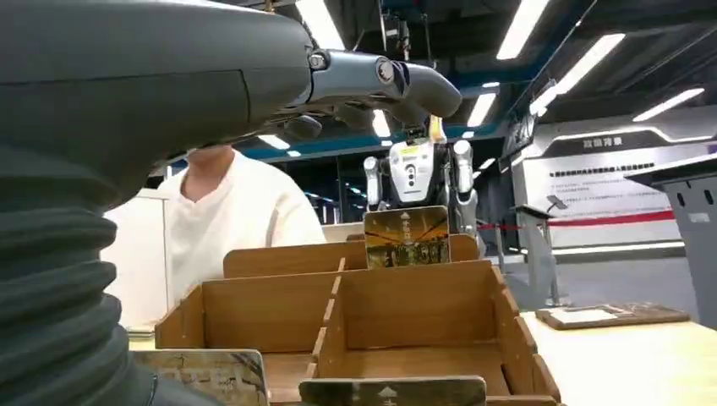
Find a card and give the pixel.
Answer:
[405, 238]

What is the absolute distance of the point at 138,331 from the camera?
1.926ft

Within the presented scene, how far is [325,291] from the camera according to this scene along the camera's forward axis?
24.8cm

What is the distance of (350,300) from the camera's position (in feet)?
0.816

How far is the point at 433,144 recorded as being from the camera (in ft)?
6.709
